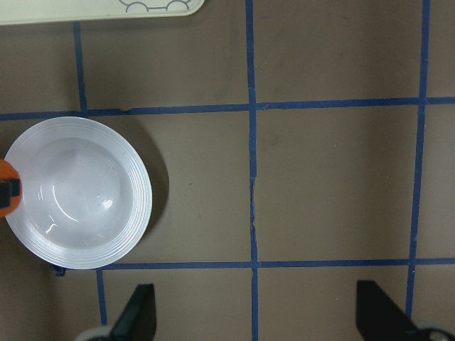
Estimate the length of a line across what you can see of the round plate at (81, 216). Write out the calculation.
Actual size ≈ 22.0 cm
Edges: (77, 117), (80, 269)
Size in pixels = √((80 − 77)² + (269 − 117)²) = 152 px
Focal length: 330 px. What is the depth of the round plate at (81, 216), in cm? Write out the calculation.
Depth = focal length × actual size ÷ size in pixels = 330 × 22.0 ÷ 152 = 47.8 cm
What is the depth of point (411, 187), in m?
0.481
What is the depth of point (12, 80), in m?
0.477
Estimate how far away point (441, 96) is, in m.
0.459
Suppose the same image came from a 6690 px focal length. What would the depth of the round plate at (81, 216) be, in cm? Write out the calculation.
Depth = focal length × actual size ÷ size in pixels = 6690 × 22.0 ÷ 152 = 968.3 cm
